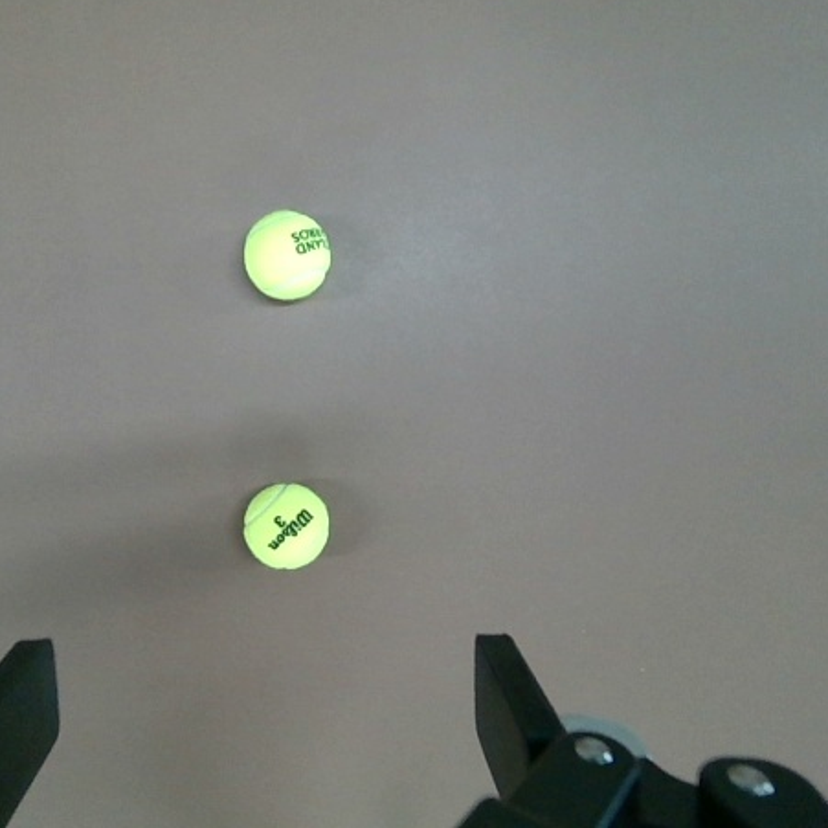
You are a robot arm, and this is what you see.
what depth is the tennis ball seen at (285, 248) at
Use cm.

53.2

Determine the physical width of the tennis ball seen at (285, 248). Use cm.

6.5

